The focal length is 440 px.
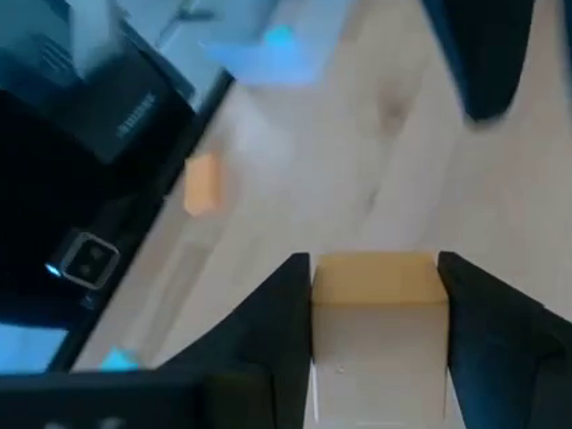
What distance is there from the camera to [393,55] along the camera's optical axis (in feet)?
1.42

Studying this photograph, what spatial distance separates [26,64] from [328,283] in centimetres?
109.1

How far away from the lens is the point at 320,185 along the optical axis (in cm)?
40.2

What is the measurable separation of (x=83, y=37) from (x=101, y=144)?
23.8 cm

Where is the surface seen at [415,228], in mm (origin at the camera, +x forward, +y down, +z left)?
(337, 11, -102)

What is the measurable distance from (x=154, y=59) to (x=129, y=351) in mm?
850

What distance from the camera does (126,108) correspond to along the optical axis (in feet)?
3.37

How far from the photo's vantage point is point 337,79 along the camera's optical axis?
454 millimetres

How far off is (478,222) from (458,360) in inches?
10.03

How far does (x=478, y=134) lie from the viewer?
0.35 m

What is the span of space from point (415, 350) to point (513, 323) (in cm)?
3.1

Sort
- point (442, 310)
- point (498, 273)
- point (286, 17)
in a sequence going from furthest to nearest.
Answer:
point (286, 17) → point (498, 273) → point (442, 310)

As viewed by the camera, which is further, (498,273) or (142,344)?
(142,344)

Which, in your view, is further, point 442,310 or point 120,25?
point 120,25

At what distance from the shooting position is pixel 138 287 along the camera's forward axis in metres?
0.45

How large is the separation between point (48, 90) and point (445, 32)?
1095 mm

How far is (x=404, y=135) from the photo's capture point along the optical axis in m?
0.38

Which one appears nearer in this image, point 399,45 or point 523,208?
point 523,208

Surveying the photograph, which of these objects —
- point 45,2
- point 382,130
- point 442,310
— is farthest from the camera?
point 45,2

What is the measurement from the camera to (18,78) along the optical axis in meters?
0.99

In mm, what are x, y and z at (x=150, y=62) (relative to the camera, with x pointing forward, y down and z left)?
(1071, -362, 317)

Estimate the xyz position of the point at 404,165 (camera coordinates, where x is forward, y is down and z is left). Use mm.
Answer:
(368, -42, -102)

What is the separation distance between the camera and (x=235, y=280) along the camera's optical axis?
398 millimetres
